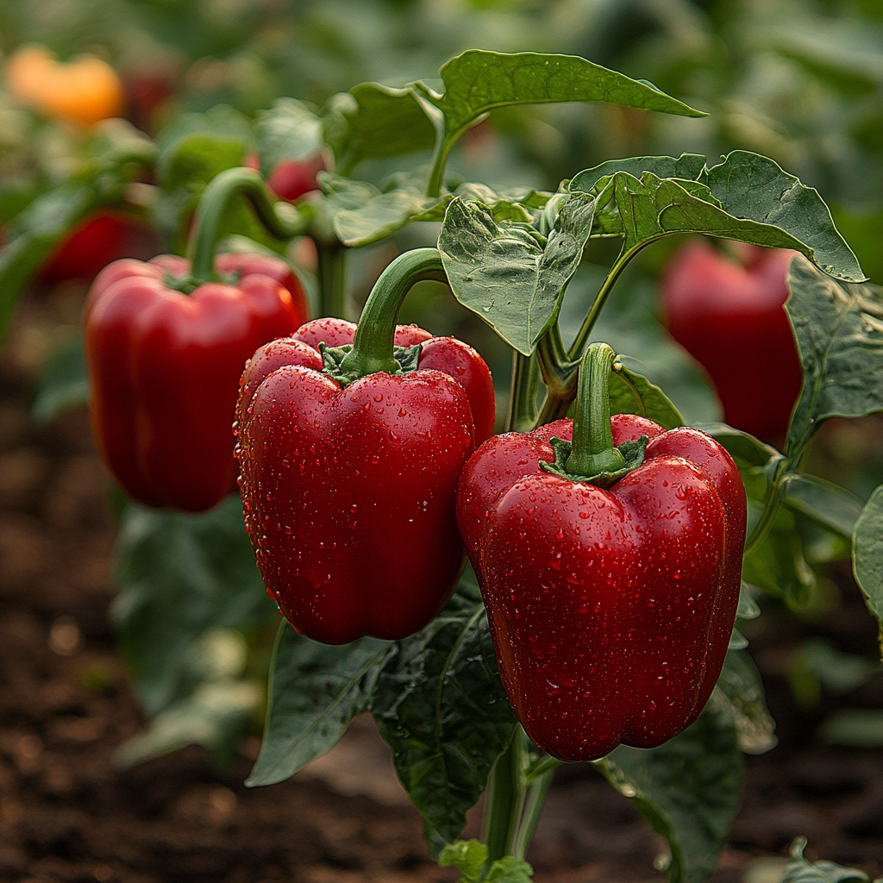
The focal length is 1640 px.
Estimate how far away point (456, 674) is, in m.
0.561
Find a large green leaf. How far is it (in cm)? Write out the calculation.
Location: (445, 713)
Endpoints: (437, 851), (464, 581)
Apparent span = √((464 - 437)² + (851 - 581)²) = 271 px
Real span ≈ 9.3 cm
Distance = focal length · real span / apparent span = 1640 · 9.3 / 271 = 56.3 cm
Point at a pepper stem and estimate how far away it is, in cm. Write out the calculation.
Location: (594, 416)
Endpoints: (591, 474), (596, 343)
Apparent span = √((596 - 591)² + (474 - 343)²) = 131 px
Real span ≈ 3.9 cm
Distance = focal length · real span / apparent span = 1640 · 3.9 / 131 = 48.8 cm
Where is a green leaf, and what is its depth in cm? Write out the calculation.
Location: (718, 206)
Endpoints: (573, 182), (848, 246)
Apparent span = √((848 - 573)² + (246 - 182)²) = 282 px
Real span ≈ 8.4 cm
Distance = focal length · real span / apparent span = 1640 · 8.4 / 282 = 48.9 cm
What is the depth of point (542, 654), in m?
0.492
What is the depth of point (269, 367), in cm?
53.4
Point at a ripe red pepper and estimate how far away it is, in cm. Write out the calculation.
Location: (605, 571)
Endpoints: (591, 347), (613, 747)
Apparent span = √((613 - 591)² + (747 - 347)²) = 401 px
Real span ≈ 12.0 cm
Distance = focal length · real span / apparent span = 1640 · 12.0 / 401 = 49.1 cm
